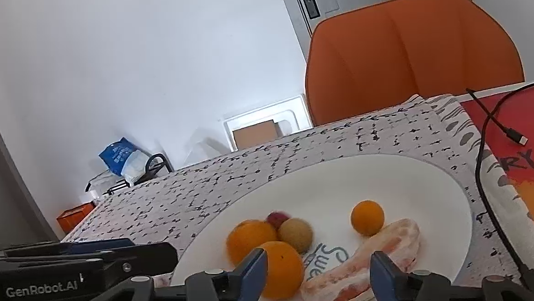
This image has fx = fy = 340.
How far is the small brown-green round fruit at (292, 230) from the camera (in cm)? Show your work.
Physical size ≈ 2.6 cm
Edges: (282, 223), (311, 243)
Size in the image = sqrt((311 - 282)^2 + (243 - 223)^2) = 35 px
Depth = focal length * physical size / size in the image = 340 * 2.6 / 35 = 25.3 cm
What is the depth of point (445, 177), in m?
0.217
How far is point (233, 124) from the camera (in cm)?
179.9
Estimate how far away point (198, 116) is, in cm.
181.9
